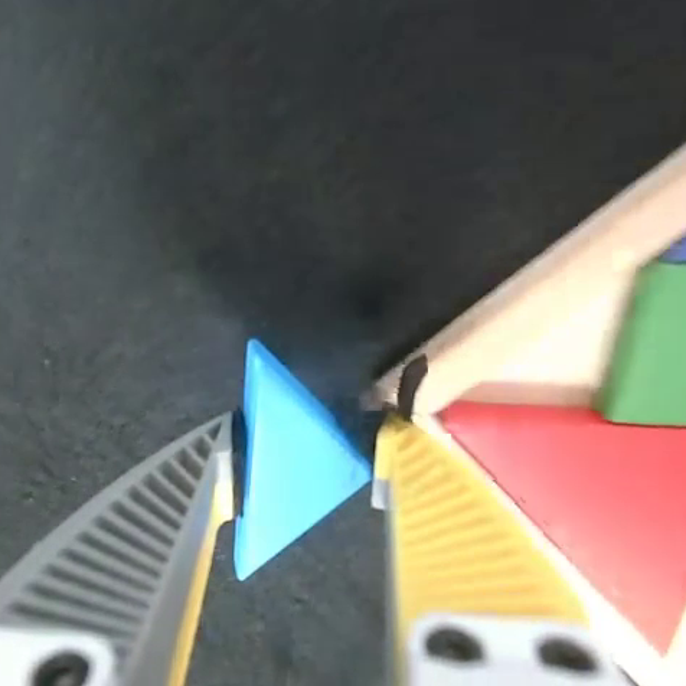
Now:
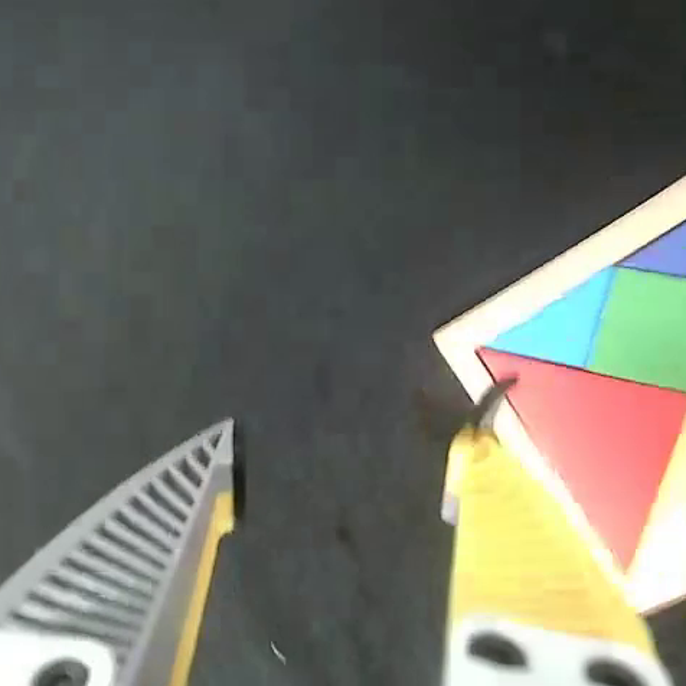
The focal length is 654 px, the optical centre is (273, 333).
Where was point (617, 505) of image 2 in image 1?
[645, 583]
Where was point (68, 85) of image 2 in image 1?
out of view
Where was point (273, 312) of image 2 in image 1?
[109, 406]
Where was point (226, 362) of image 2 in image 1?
[59, 485]
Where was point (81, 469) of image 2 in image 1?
out of view
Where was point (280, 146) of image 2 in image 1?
[44, 148]
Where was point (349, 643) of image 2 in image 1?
out of view
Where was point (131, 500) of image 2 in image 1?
on the gripper
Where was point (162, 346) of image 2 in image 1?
out of view
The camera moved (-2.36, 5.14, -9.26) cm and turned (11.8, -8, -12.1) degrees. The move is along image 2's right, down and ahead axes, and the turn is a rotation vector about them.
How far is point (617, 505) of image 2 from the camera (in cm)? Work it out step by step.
In image 1: (645, 583)
Lens distortion: small
With the camera's turn undone = (645, 583) rotated by (-11.8, 8, 12.1) degrees = (744, 894)
Parallax in y = 894 - 505 = 389 px
Pixels from centre = 894 - 333 = 561 px
Depth = (focal length * move down - pixels from centre * move ahead) / parallax = (654 * 5.14 - 561 * (-9.26)) / 389 = (3361.56 - (-5194.86)) / 389 = 8556.42 / 389 = 22.0 cm
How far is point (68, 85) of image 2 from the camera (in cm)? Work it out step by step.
In image 1: out of view, so can't triangulate
Estimated depth: about 24.8 cm
